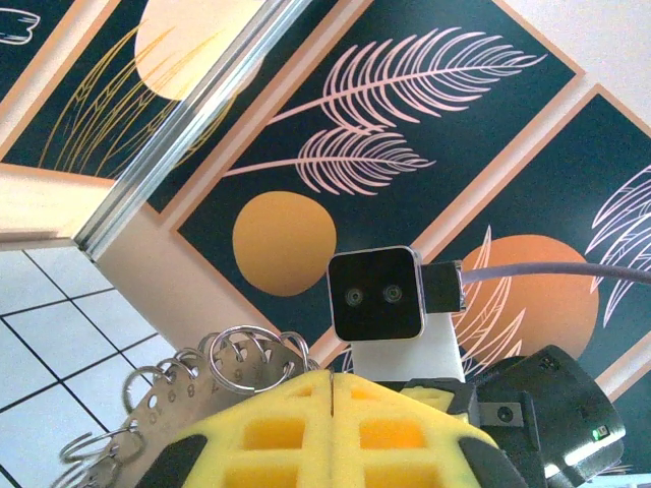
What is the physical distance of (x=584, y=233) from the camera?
0.607 metres

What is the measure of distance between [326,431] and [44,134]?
1.841 ft

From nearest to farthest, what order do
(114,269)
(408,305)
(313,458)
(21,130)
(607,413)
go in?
1. (313,458)
2. (408,305)
3. (607,413)
4. (21,130)
5. (114,269)

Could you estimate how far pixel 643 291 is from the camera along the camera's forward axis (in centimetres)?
60.1

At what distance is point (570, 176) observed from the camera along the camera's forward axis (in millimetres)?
604

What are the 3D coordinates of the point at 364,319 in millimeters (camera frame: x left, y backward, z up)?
(-19, -185, -34)

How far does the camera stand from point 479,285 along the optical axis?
0.636 meters

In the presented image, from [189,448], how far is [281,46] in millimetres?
695

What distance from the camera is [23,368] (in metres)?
0.416

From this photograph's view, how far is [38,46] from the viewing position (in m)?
0.396

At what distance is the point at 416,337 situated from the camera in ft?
0.580

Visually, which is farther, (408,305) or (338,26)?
(338,26)

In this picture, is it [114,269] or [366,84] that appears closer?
[366,84]

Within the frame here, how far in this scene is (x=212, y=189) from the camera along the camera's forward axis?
0.690m

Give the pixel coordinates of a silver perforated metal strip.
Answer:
(153, 393)

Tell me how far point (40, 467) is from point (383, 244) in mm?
502

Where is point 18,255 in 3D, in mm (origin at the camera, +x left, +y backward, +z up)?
(409, -534, -13)

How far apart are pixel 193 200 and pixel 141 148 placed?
0.117 metres
